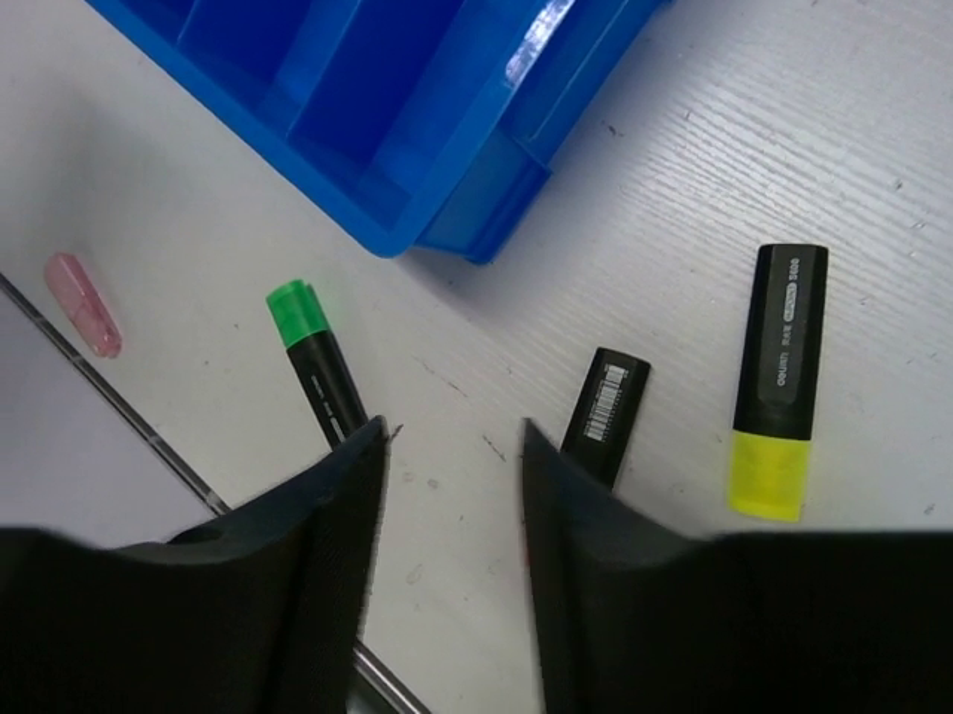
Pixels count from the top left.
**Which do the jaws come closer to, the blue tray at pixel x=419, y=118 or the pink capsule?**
The blue tray.

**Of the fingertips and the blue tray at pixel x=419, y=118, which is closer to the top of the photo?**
The blue tray at pixel x=419, y=118.

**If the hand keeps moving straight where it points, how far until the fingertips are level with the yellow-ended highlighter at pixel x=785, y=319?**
0.070 meters.

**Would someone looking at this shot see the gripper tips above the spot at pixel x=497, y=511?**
Yes.

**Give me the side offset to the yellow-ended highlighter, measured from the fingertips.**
0.121 meters right.

